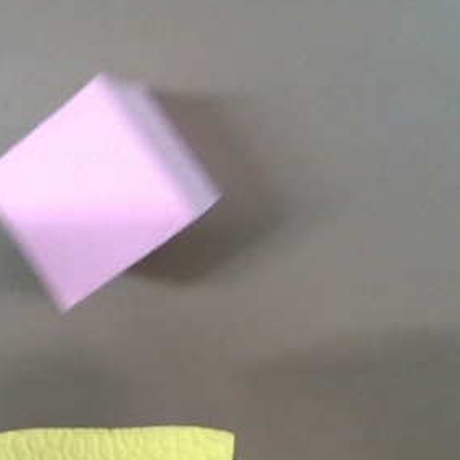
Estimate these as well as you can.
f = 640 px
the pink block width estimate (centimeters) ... 6.0
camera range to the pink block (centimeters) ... 22.4
